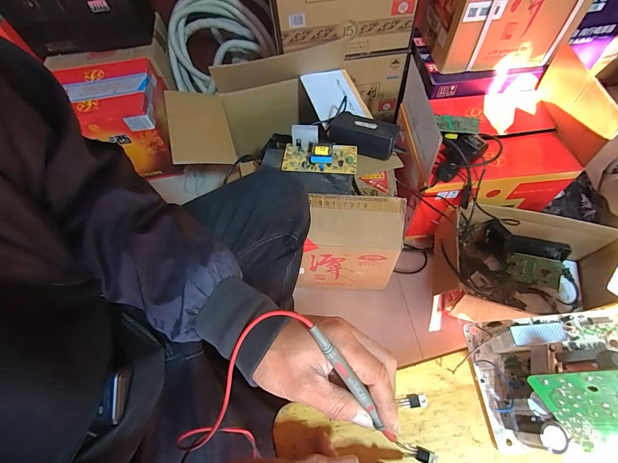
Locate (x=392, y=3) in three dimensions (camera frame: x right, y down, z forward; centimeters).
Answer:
(21.4, -58.1, 80.9)

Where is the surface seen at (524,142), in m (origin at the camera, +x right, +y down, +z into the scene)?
(0.552, -0.227, 0.793)

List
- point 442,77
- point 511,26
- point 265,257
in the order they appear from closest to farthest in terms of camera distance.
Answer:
1. point 265,257
2. point 511,26
3. point 442,77

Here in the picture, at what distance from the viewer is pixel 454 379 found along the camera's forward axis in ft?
0.979

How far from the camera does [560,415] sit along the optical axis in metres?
0.231

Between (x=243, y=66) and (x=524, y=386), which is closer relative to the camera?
(x=524, y=386)

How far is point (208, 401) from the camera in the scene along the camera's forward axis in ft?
1.613

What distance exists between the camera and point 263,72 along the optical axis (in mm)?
855

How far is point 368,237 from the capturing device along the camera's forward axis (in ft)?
2.110

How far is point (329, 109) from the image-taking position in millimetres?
864

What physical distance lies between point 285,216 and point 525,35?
30.22 inches

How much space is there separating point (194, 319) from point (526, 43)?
990 millimetres

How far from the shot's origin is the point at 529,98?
836 mm

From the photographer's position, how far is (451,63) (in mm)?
816

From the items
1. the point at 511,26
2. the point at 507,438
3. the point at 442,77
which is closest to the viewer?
the point at 507,438

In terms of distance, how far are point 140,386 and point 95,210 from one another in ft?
0.703

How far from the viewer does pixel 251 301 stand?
0.945 feet

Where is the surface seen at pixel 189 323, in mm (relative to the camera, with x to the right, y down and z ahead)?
(-102, 80, 278)

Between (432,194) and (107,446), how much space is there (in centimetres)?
74.0

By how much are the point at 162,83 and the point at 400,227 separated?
94.0cm

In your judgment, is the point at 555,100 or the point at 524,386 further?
the point at 555,100

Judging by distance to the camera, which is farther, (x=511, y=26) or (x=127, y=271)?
(x=511, y=26)

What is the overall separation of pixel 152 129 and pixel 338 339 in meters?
0.950
